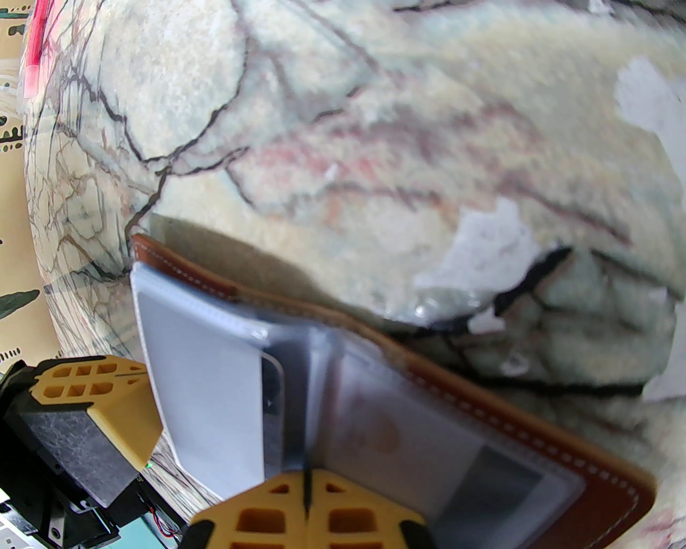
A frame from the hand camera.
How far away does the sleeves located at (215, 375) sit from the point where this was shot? 8.9 cm.
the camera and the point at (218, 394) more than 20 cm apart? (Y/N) N
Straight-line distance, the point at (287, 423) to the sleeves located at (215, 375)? They're about 2.3 cm apart.
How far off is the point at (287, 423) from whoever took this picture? About 8.1 cm.
